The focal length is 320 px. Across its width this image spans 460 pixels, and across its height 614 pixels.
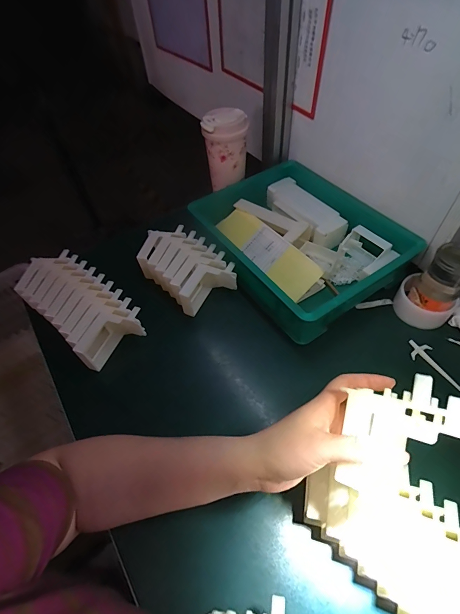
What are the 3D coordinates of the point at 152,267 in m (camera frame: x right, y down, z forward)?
(-0.137, -0.070, 0.577)

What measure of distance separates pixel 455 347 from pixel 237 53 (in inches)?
29.06

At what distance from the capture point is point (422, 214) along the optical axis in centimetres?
52.0

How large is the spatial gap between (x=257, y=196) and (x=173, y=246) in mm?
235

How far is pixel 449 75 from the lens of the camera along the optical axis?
409 millimetres

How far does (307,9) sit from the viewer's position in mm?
535

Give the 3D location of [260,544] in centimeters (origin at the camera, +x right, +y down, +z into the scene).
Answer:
(3.5, 26.8, 36.7)

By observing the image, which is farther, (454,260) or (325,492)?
(454,260)

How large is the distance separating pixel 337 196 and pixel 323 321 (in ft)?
0.965

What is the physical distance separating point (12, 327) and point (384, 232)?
1.055 meters

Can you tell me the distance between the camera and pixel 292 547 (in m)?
0.366

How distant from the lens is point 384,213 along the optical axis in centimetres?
56.9

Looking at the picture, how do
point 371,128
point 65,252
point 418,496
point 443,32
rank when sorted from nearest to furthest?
point 418,496
point 443,32
point 371,128
point 65,252

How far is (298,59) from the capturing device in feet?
1.944

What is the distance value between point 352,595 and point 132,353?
0.414 m

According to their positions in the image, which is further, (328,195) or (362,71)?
(328,195)

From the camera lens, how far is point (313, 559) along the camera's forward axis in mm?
360

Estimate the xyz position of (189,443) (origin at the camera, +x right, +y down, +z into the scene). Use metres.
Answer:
(-0.039, 0.129, 0.309)

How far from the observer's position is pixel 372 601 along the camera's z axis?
0.335m

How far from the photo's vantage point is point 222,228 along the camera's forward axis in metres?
0.672

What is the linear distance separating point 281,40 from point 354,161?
241 millimetres

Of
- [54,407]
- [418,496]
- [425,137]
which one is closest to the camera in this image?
[418,496]

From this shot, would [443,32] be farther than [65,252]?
No
